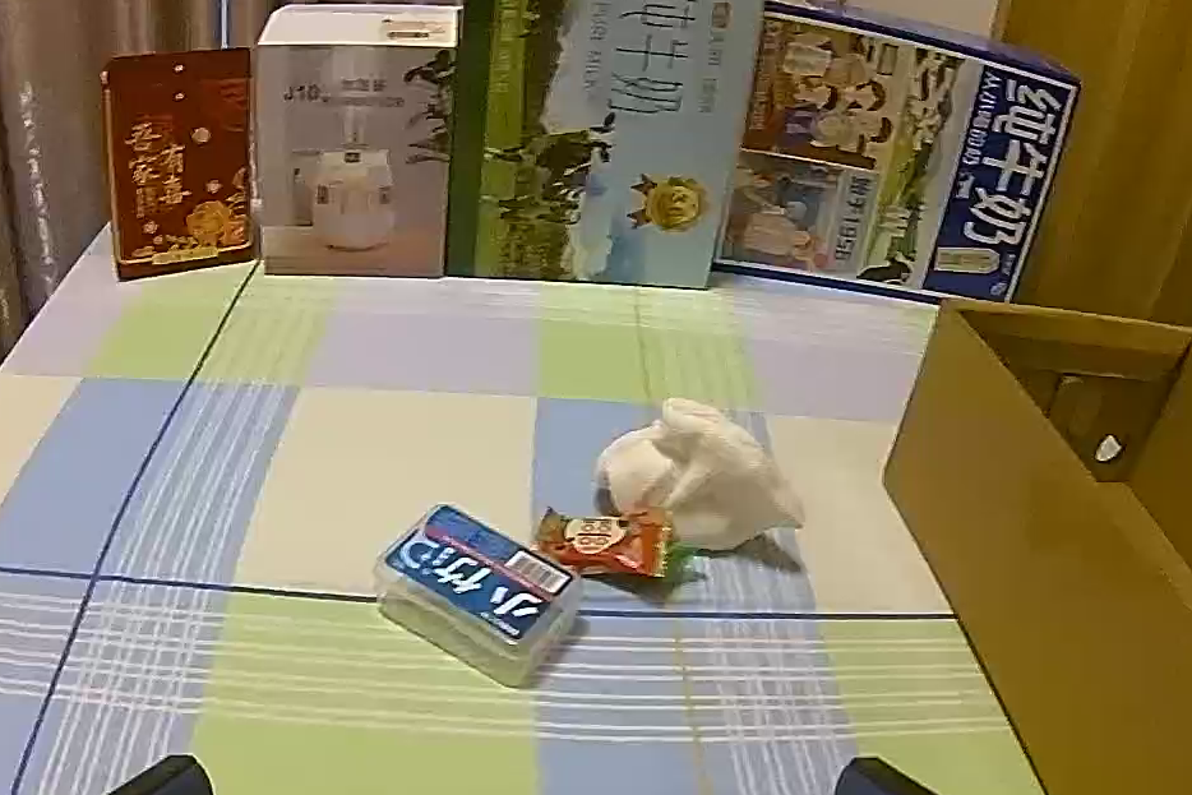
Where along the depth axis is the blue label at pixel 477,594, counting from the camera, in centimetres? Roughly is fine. 40 centimetres
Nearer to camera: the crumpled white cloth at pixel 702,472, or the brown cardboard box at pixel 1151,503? the crumpled white cloth
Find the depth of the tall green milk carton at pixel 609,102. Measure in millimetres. 571 millimetres
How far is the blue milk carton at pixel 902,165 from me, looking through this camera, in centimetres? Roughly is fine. 64 centimetres
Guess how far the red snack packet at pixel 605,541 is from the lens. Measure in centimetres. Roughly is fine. 44 centimetres
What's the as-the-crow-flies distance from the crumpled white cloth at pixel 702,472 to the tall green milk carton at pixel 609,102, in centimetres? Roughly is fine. 28 centimetres
